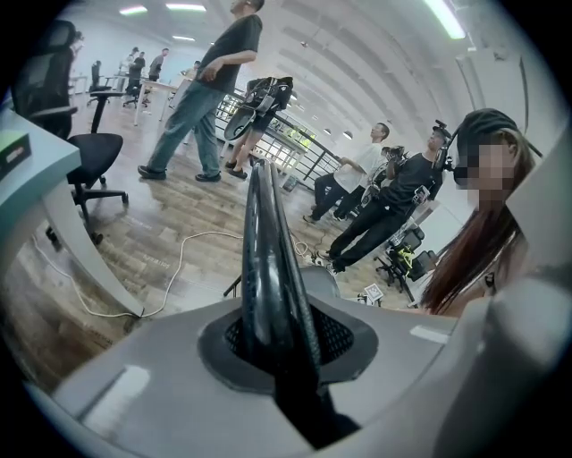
camera to the spot at column 407, row 274 distance pls
Answer in meters. 1.96 m
Tell me if the spot at column 326, row 229 is nearer to the camera than 1 m. Nope
How much distance separates the camera from the spot at column 239, row 225 in meters? 1.20 m
Does the spot at column 209, row 246 or the spot at column 220, row 204 sit farther from the camera? The spot at column 220, row 204
Measure the spot at column 211, row 187 to the spot at column 239, row 225, straight line. Answer in meters. 0.59 m
What's the 3D distance the spot at column 220, row 204 to the spot at column 306, row 150 in meters? 1.57 m
I'm checking: the spot at column 211, row 187 further than 3 m from the camera? Nope
Calculate the distance from the spot at column 326, row 229 to the spot at column 407, row 274. Answer in meters. 1.86 m
